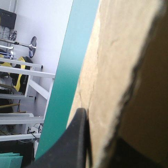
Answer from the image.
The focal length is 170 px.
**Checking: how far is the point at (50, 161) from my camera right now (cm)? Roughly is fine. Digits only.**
6

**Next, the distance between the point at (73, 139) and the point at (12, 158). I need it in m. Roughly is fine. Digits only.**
1.85

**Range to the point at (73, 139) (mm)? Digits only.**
80

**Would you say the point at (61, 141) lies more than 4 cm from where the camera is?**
yes

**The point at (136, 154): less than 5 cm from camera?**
no

